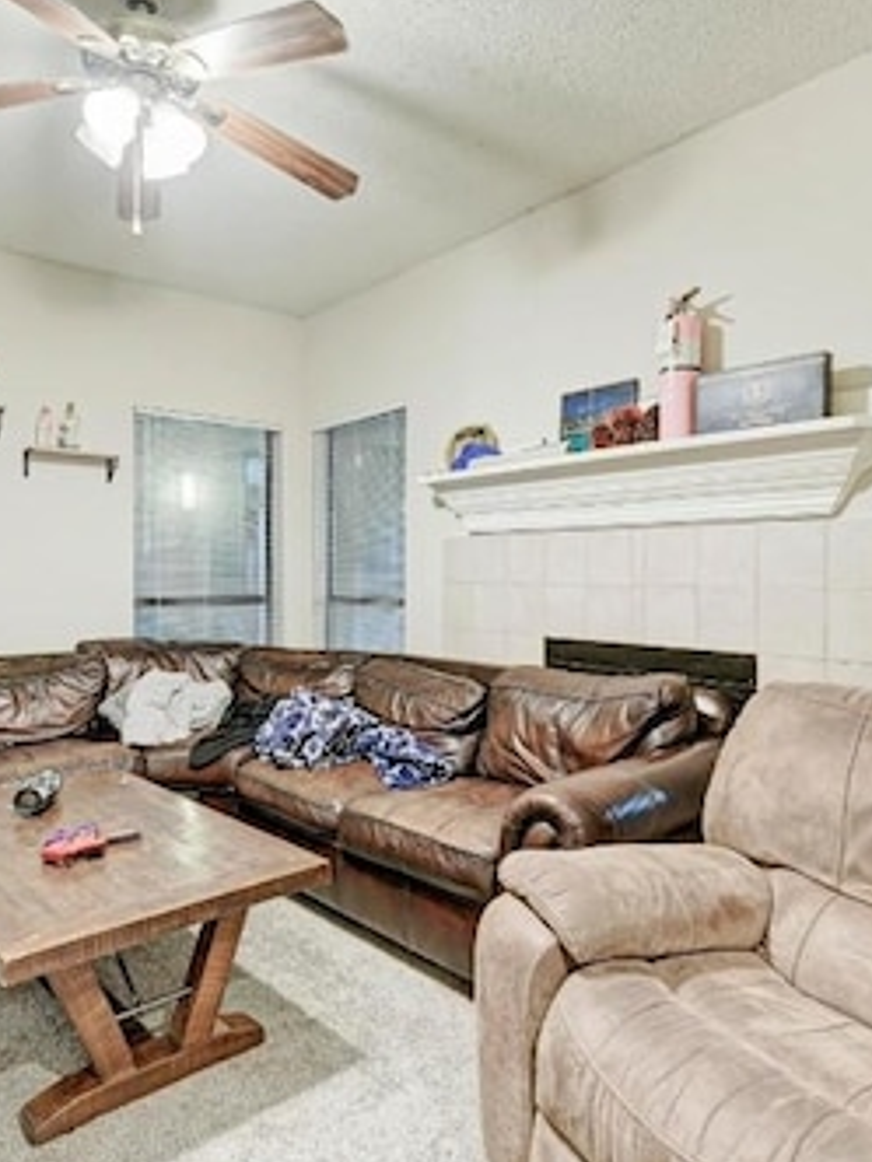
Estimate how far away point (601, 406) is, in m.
3.44
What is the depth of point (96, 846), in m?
2.25
